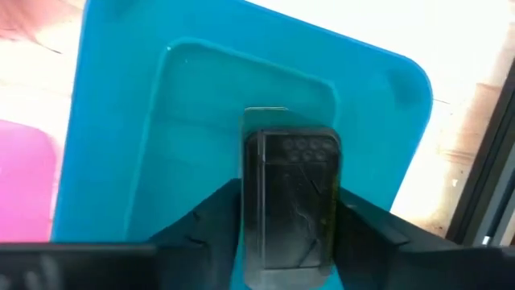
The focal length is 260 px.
### What's the lateral misalignment of the blue bin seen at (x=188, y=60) relative to the jaws in millimetres?
left: 51

### Ignoring left-right and up-down, how far ahead of the fingers along the gripper's axis is the blue bin in millimetres?
66

